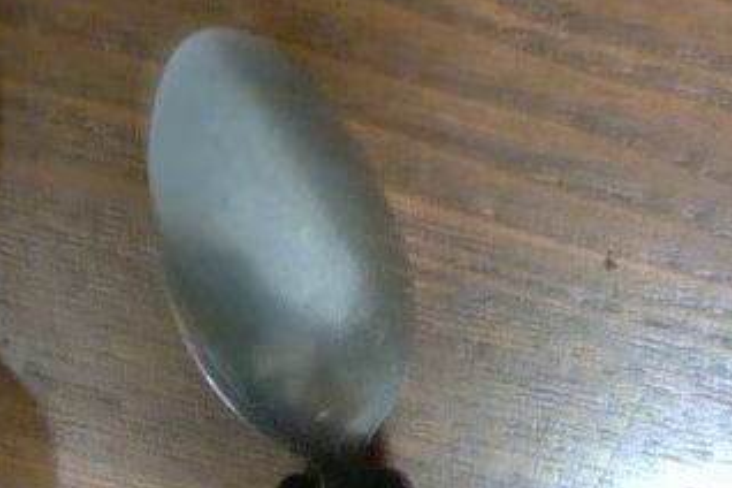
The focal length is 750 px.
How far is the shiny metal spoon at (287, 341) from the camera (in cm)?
9.2
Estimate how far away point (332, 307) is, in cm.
8.8
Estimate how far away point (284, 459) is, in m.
0.10
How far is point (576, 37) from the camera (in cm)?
8.0
